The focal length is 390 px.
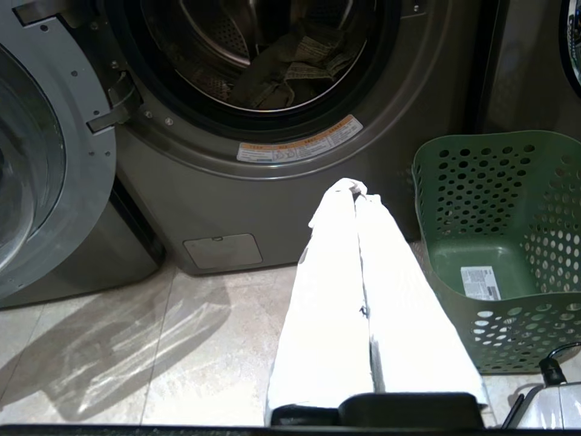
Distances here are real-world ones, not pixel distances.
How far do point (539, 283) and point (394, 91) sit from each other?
48.6cm

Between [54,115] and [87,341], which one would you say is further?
[87,341]

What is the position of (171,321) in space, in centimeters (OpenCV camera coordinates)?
(-27.2, 23.7, 92.2)

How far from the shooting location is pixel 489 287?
0.820m

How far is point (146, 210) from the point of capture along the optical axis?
81.4 centimetres

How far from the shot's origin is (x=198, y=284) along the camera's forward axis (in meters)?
0.972

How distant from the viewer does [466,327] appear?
0.577m

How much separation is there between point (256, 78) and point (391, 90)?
31.0 centimetres

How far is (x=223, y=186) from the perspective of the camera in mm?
768

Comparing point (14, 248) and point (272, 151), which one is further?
point (272, 151)

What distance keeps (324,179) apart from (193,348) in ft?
1.509

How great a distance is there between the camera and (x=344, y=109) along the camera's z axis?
70.4 cm

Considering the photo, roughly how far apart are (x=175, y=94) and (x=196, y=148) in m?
0.099

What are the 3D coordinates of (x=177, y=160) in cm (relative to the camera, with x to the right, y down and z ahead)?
(-20.1, -10.2, 72.3)

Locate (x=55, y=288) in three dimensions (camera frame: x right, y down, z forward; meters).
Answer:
(-0.560, 0.169, 0.977)

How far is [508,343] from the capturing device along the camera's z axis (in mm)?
608

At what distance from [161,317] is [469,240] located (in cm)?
73.6

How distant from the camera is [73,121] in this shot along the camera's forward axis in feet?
1.877

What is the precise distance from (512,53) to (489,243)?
432mm

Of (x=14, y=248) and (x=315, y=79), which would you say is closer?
(x=14, y=248)

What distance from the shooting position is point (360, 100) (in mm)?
691
